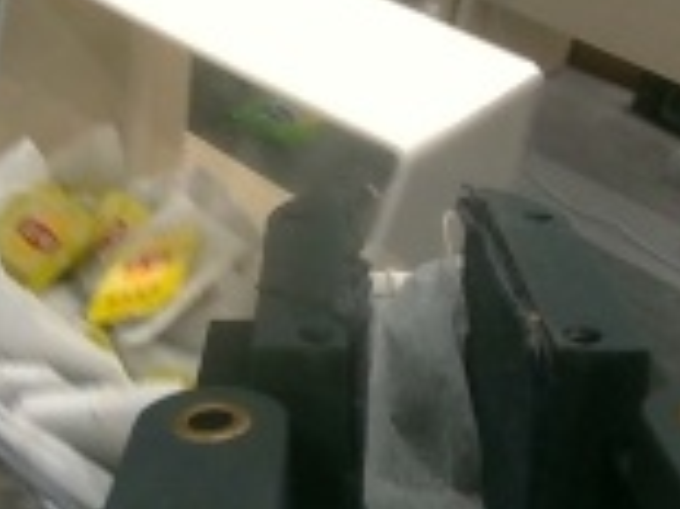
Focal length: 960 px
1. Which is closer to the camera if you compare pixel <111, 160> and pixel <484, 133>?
pixel <484, 133>
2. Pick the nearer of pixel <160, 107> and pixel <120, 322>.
pixel <120, 322>
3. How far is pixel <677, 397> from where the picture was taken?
~0.074 m
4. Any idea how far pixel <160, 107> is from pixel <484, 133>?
~0.134 m
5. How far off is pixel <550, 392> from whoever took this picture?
~0.074 m
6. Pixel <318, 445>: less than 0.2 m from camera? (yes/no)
yes
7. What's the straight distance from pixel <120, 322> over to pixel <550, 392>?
~0.180 m
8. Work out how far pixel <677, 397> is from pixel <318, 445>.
~0.028 m
